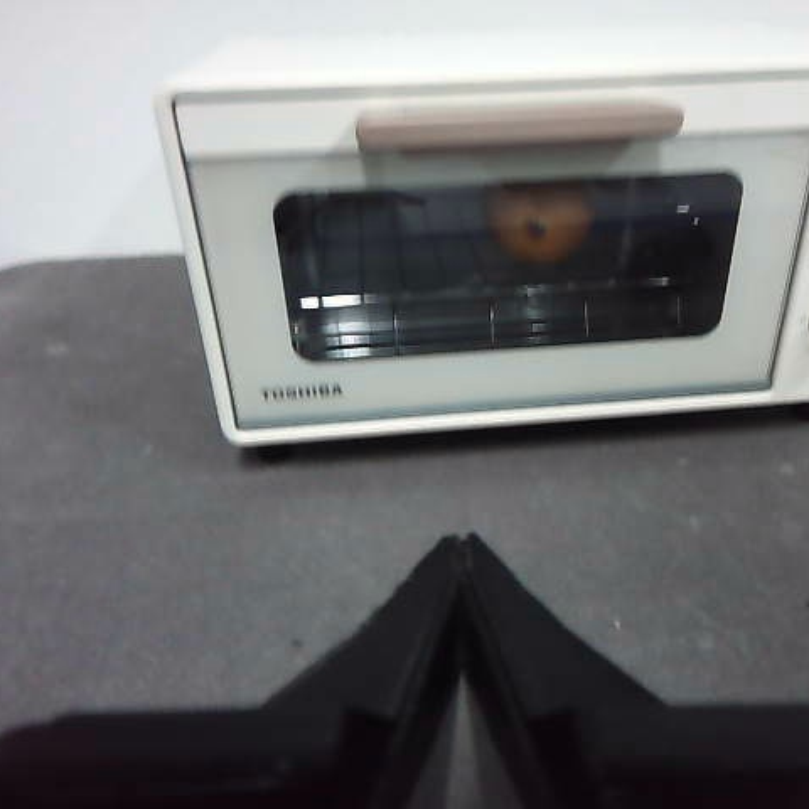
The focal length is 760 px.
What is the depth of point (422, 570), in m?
0.114
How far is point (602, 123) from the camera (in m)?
0.315
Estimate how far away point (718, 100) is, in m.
0.338
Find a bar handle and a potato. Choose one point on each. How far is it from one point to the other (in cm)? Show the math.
Bar handle: at (518, 123), depth ≈ 31.3 cm
Potato: at (540, 221), depth ≈ 36.2 cm
Gap in the image plane ≈ 3.1 cm
Depth gap = 36.2 − 31.3 = 4.9 cm
Total distance = √(gap in the image plane² + depth gap²) = √(3.1² + 4.9²) = 5.8 cm
